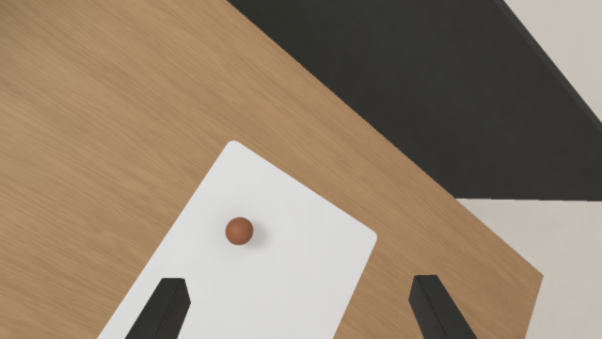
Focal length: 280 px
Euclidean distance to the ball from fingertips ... 27 centimetres
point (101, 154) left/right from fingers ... 26 centimetres to the left
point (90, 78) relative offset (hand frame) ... 27 centimetres to the left, 4 centimetres up, 30 centimetres forward
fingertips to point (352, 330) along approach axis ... 22 centimetres
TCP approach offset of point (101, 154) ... 25 centimetres
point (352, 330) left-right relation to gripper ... Right
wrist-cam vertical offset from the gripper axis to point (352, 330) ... 36 centimetres down
